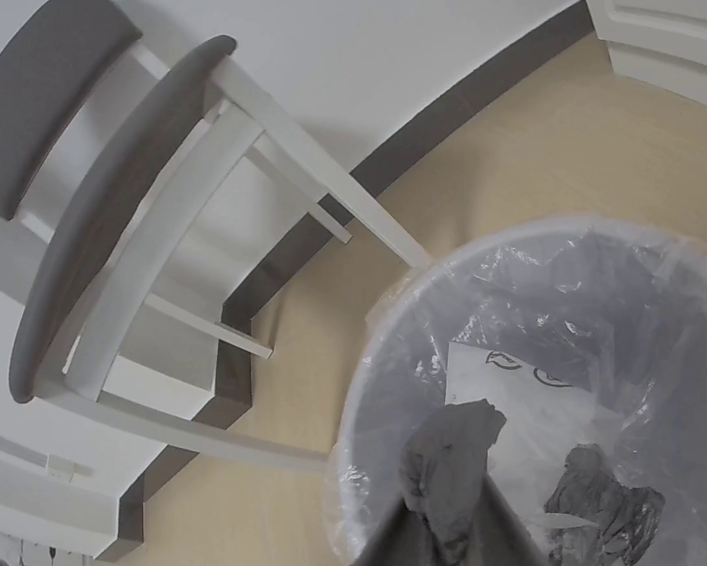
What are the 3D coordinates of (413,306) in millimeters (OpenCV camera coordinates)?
(37, 15, 208)

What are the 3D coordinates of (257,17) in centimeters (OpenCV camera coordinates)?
(-20.8, -49.1, 54.0)

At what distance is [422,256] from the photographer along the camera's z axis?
0.434m

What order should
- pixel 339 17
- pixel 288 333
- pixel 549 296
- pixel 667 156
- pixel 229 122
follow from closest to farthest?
pixel 549 296 → pixel 229 122 → pixel 667 156 → pixel 339 17 → pixel 288 333

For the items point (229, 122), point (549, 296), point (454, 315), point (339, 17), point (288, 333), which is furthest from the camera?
point (288, 333)

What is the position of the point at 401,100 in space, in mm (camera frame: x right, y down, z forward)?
(90, -408, 692)

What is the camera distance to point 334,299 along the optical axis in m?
0.723

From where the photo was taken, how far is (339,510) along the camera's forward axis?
170mm

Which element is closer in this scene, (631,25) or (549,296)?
(549,296)

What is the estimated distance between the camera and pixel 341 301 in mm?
699

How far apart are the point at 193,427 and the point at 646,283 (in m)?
0.455

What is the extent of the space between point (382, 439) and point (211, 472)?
78.1 centimetres

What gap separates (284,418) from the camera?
0.652 m

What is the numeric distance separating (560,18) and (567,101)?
28.4cm

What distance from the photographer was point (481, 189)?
1.898 ft

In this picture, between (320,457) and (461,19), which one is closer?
(320,457)

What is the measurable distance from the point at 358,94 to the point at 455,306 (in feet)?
2.067

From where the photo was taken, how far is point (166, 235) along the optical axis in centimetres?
28.7

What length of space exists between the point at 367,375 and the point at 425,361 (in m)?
0.039

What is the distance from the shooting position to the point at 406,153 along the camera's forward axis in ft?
2.512

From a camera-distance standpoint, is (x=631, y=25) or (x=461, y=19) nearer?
(x=631, y=25)

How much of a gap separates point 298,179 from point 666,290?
0.748 m

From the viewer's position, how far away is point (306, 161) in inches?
12.98
